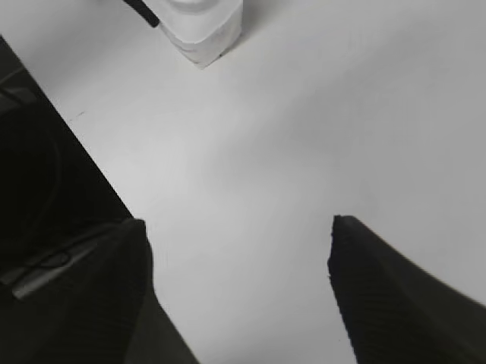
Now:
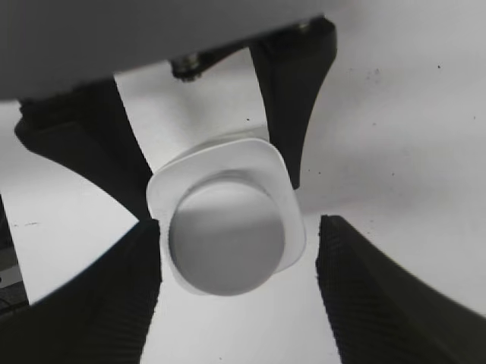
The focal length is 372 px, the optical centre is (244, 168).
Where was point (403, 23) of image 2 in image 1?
out of view
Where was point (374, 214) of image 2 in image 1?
[317, 9]
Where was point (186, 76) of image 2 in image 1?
out of view
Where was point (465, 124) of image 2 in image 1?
out of view
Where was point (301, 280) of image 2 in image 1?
[287, 79]
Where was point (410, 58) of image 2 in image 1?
out of view
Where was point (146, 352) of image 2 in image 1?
[203, 176]
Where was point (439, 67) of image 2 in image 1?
out of view
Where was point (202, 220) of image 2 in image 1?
out of view
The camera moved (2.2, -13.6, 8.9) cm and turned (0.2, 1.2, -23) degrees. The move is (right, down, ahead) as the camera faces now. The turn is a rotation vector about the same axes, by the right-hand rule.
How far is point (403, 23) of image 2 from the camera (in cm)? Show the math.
Match in image 1: out of view, so can't triangulate
Depth ≈ 23.2 cm
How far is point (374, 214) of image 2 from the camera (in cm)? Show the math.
Match in image 1: (317, 9)
Lens distortion: small
With the camera's turn undone = (317, 9) rotated by (-0.2, -1.2, 23) degrees = (365, 51)
Disparity in y = 51 - 214 = -163 px
Pixels from centre = 51 - 168 = -117 px
Depth = (focal length · move down - pixels from centre · move ahead) / disparity = (372 · (-13.6) - (-117) · 8.9) / (-163) = (-5059.2 - (-1041.3)) / (-163) = -4017.9 / (-163) = 24.6 cm
